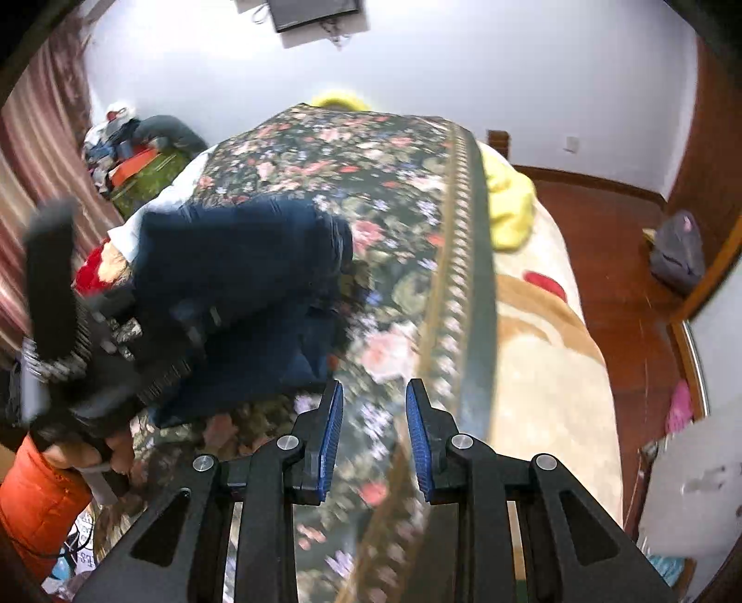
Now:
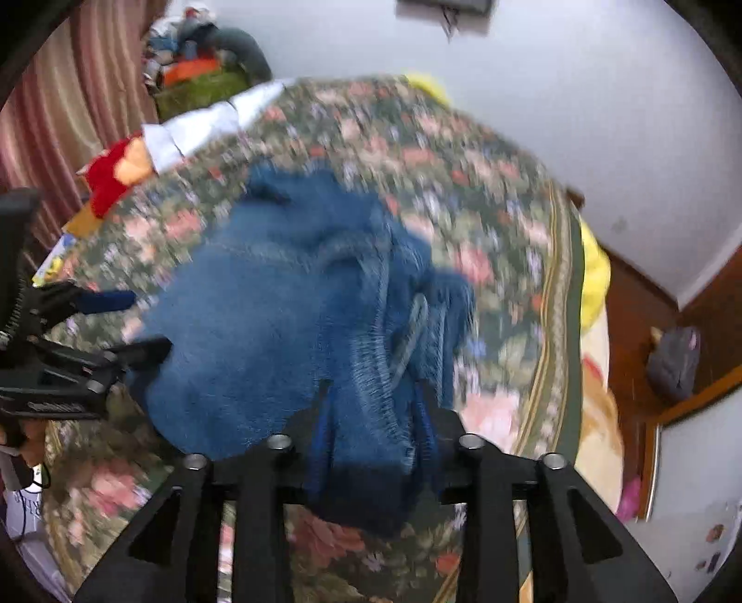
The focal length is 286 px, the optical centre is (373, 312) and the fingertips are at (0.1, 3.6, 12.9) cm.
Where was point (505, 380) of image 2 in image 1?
[400, 313]
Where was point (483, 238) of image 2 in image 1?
[371, 210]
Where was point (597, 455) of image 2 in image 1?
[543, 357]
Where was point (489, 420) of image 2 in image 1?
[389, 351]
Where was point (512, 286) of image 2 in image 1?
[404, 235]
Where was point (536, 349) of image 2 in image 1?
[429, 277]
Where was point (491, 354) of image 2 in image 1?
[386, 297]
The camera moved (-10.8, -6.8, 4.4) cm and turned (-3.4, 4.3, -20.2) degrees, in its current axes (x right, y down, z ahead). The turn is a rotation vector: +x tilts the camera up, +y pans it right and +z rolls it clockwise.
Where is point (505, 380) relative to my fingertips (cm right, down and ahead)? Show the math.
In image 1: (400, 313)
Lens distortion: too large to triangulate
Estimated depth: about 22.4 cm
Right of the camera: about 11.4 cm
Down from the camera: about 5.9 cm
From the fingertips = (right, down, depth) - fingertips = (11.4, 5.9, 22.4) - (0.1, 3.6, 12.9) = (11.3, 2.3, 9.5) cm
Would closing now pinch that exact spot? no
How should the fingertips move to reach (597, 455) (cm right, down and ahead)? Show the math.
In image 1: (543, 357)
Lens distortion: too large to triangulate
Estimated depth: about 18.0 cm
Right of the camera: about 21.0 cm
Down from the camera: about 13.4 cm
From the fingertips = (right, down, depth) - fingertips = (21.0, 13.4, 18.0) - (0.1, 3.6, 12.9) = (20.9, 9.8, 5.1) cm
Would closing now pinch that exact spot? no
